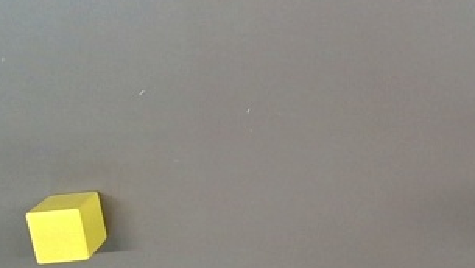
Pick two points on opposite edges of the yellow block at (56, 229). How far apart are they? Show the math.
Actual span ≈ 6.2 cm
Endpoints: (31, 235), (102, 220)
Span in the image = √((102 − 31)² + (235 − 220)²) = 73 px
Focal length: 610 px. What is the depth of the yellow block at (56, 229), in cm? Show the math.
Distance from the camera = focal length × actual span / span in the image = 610 × 6.2 / 73 = 51.8 cm
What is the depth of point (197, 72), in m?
0.549
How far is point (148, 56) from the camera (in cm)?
54.7
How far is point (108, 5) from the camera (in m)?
0.536
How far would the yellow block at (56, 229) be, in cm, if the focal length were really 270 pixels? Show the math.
Distance from the camera = focal length × actual span / span in the image = 270 × 6.2 / 73 = 22.9 cm
